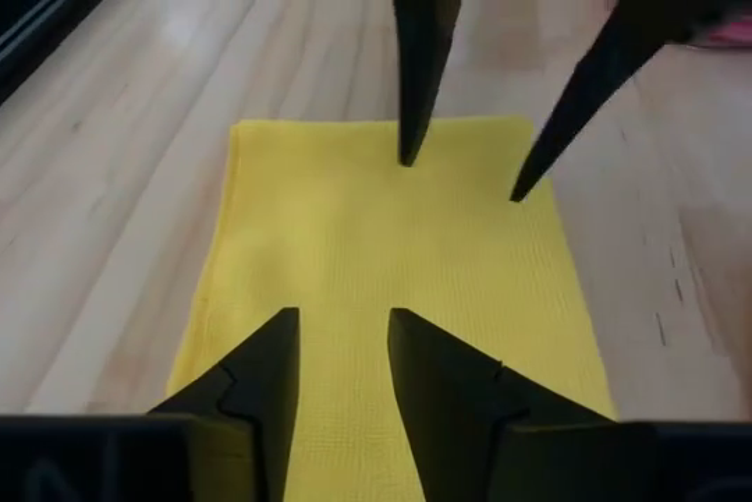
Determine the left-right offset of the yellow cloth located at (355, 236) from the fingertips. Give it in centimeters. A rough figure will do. Right 1 cm
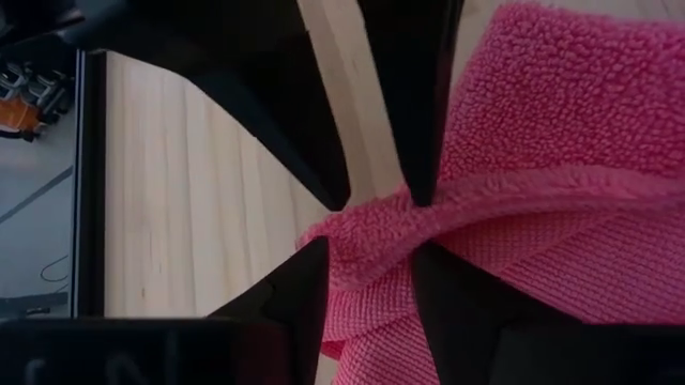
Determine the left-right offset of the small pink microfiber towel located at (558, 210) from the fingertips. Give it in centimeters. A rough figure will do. Right 6 cm
